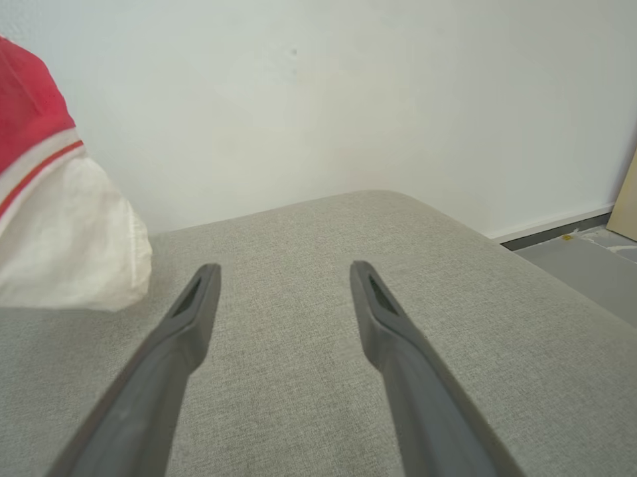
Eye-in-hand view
| camera depth of the spot at pixel [427, 124] | 26.1 inches |
| est. distance the spot at pixel [382, 55] to the spot at pixel [293, 230] | 15.1 inches |
| farther-by the spot at pixel [601, 218] vs the spot at pixel [393, 365] | 33.7 inches |
| the spot at pixel [382, 55] z-depth | 23.2 inches |
| the spot at pixel [293, 230] z-depth | 15.8 inches |
| the spot at pixel [245, 120] → the spot at pixel [601, 218] length | 38.9 inches |
| viewer distance to the spot at pixel [519, 398] | 7.4 inches |
